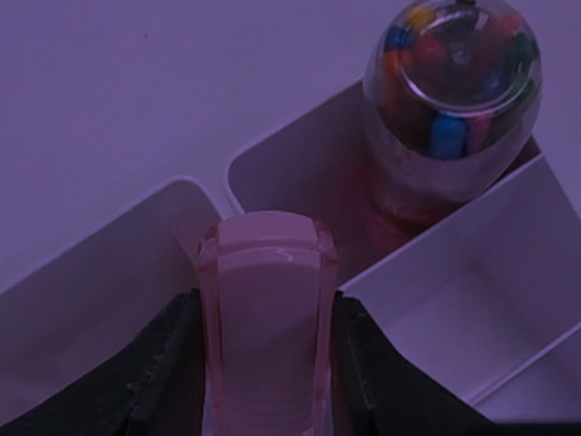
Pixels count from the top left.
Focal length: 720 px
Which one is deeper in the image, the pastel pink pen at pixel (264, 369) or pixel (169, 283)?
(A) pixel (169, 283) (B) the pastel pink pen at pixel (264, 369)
A

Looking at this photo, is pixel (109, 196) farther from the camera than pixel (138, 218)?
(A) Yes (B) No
A

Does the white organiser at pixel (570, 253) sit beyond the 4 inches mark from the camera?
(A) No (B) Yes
B

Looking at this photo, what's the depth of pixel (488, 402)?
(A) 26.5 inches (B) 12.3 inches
B

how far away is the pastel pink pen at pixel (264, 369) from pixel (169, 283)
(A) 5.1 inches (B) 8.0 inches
A

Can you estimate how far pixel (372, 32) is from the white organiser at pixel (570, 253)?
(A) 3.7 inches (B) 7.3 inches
B

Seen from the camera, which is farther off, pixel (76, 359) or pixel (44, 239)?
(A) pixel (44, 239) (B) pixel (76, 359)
A

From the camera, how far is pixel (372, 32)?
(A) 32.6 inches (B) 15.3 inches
B

